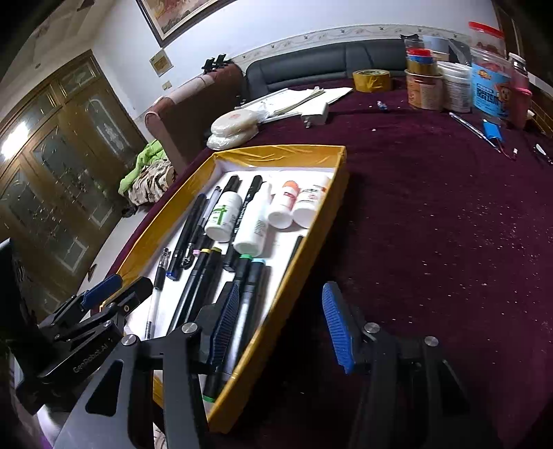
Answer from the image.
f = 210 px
Prompt: Please tell me the depth of point (450, 171) as seen from the camera. Roughly is fine. Answer in a sentence.
Response: In this image, the depth of point (450, 171) is roughly 201 mm.

Prompt: Please tell me the depth of point (190, 134) as seen from the camera. Roughly is fine. Answer in a sentence.
Response: In this image, the depth of point (190, 134) is roughly 1246 mm.

Prompt: Please tell me the depth of point (123, 113) as seen from the camera. Roughly is fine. Answer in a sentence.
Response: In this image, the depth of point (123, 113) is roughly 2136 mm.

Prompt: Please tell me the depth of point (175, 294) as seen from the camera. Roughly is fine. Answer in a sentence.
Response: In this image, the depth of point (175, 294) is roughly 224 mm.

Prompt: Please tell me the depth of point (394, 294) as seen from the camera. Roughly is fine. Answer in a sentence.
Response: In this image, the depth of point (394, 294) is roughly 150 mm.

Prompt: Please tell me the depth of point (205, 158) as seen from the camera. Roughly is fine. Answer in a sentence.
Response: In this image, the depth of point (205, 158) is roughly 438 mm.

Prompt: What's the depth to point (409, 352)? Roughly is fine. Answer in a sentence.
Response: Along the camera's viewing axis, point (409, 352) is 62 mm out.

